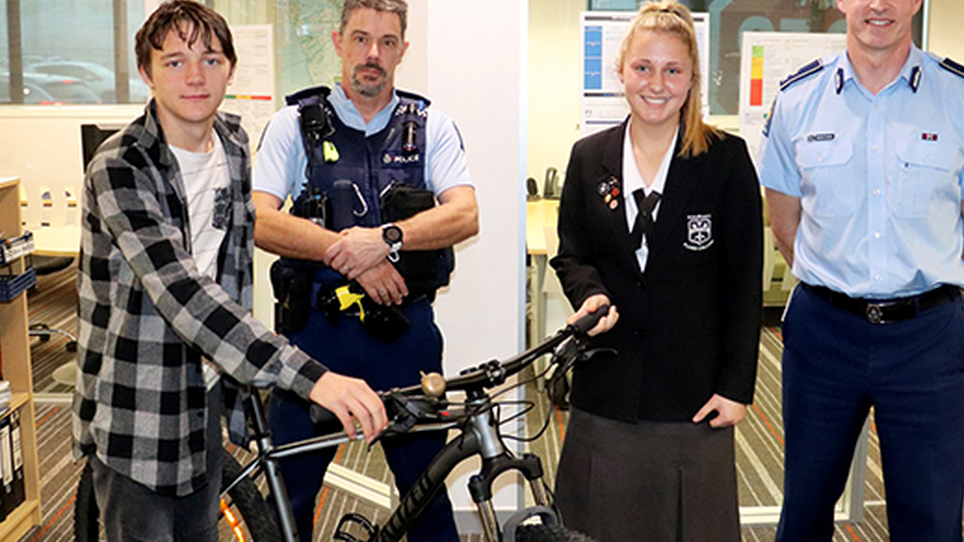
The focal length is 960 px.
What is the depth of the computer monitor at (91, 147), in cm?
491.4
